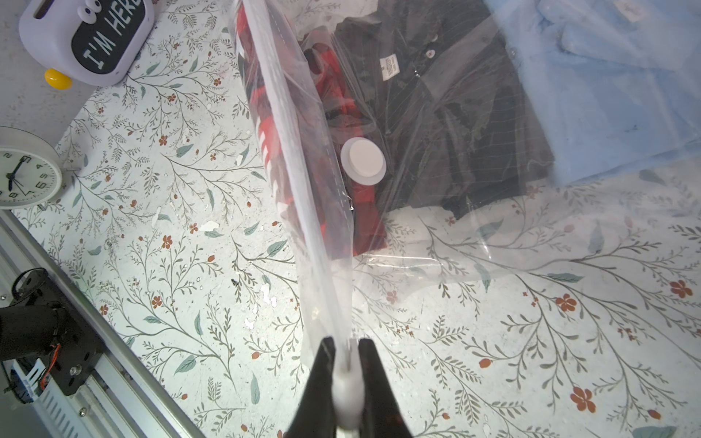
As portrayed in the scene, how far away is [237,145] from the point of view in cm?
36.8

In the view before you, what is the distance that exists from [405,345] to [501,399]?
0.095m

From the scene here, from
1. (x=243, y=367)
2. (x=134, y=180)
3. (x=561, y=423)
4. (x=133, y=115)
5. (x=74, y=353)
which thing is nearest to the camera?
(x=561, y=423)

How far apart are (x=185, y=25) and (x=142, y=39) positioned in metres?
0.086

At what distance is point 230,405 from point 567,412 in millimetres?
343

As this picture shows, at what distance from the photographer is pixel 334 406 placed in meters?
0.068

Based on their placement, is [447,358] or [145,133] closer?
[447,358]

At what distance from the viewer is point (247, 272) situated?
0.318 meters

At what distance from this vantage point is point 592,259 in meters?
0.239

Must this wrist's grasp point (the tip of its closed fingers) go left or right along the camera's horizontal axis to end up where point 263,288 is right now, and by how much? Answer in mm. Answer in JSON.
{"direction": "left", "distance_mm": 106}

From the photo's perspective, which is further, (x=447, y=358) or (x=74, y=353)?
(x=74, y=353)

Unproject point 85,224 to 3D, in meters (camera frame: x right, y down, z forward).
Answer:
(-0.432, 0.014, 0.404)

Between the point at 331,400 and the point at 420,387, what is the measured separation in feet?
0.740

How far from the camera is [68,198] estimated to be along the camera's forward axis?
16.82 inches

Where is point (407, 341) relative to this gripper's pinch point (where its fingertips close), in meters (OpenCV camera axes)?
(0.063, 0.074, 0.165)

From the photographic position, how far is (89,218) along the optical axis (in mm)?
405

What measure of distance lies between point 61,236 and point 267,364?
42.6 centimetres

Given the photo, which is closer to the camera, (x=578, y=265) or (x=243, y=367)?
(x=578, y=265)

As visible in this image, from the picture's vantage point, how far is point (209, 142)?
0.382 meters

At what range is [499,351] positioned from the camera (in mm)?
239

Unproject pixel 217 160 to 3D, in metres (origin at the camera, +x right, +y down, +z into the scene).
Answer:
(-0.196, -0.077, 0.370)

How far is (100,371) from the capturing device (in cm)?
33.6

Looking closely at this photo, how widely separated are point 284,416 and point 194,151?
0.365 meters

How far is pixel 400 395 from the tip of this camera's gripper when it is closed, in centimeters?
20.4

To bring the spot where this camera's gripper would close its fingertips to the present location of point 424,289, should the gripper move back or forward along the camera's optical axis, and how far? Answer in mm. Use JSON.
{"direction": "forward", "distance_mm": 171}

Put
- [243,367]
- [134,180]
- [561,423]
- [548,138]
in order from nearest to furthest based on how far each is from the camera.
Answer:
1. [561,423]
2. [548,138]
3. [243,367]
4. [134,180]

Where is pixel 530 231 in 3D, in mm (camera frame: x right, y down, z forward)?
(190, 16, 254)
